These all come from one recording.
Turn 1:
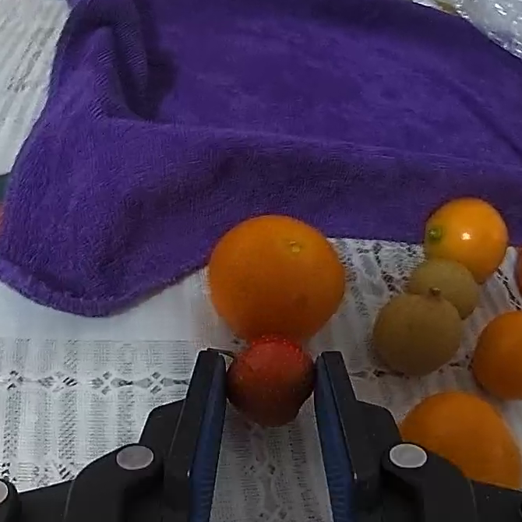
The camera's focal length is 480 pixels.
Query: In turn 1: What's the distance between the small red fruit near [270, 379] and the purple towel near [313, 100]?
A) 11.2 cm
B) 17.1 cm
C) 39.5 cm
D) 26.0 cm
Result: B
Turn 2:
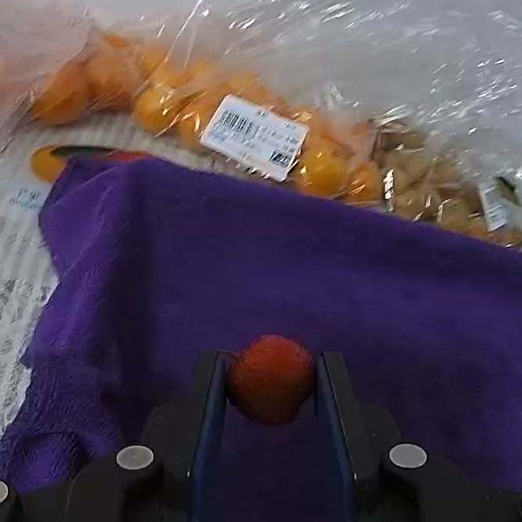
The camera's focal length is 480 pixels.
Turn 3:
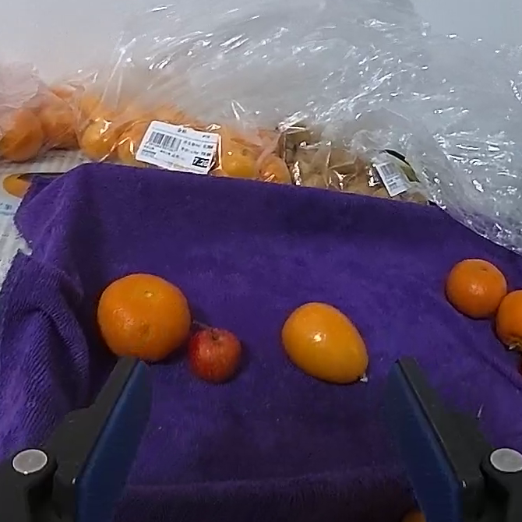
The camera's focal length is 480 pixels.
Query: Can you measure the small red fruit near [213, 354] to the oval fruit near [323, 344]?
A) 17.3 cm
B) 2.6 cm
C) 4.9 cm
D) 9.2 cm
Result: C
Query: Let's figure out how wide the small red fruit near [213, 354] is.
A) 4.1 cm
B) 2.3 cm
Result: B
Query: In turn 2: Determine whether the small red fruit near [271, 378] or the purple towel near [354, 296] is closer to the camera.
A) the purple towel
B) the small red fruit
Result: B
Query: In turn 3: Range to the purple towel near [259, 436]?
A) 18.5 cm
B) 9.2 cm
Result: A
